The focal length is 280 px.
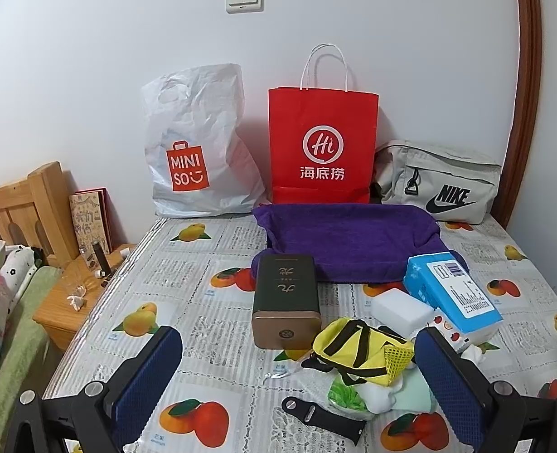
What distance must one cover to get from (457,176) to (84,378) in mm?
816

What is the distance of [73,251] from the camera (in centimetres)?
78.4

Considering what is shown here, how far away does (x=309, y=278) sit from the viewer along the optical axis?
0.355 m

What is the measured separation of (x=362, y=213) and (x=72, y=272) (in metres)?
0.878

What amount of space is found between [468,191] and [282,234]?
0.461m

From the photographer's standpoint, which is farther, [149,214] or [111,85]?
[149,214]

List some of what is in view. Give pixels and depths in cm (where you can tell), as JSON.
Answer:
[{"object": "purple towel", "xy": [347, 236], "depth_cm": 54.1}, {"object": "dark green box", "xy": [286, 299], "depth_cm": 32.2}, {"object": "white sponge", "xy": [401, 311], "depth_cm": 31.9}, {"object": "black watch strap", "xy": [324, 420], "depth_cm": 24.0}, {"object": "yellow mesh pouch", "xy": [360, 354]}, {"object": "white Miniso bag", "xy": [193, 148], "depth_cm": 50.4}]

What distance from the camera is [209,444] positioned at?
215 millimetres

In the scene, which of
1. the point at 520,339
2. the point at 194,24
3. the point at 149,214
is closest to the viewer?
the point at 520,339

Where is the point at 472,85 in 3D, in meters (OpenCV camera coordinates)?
(0.519, -0.406, 0.558)

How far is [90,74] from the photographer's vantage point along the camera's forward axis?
59.6cm

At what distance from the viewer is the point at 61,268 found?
74.7 centimetres

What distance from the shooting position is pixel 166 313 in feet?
1.231

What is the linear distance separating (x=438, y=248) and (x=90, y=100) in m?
0.983

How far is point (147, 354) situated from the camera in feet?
0.269

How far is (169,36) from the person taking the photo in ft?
1.825

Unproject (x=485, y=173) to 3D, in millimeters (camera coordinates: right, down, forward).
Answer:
(518, -148, 556)

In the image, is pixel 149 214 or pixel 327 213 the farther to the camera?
pixel 149 214
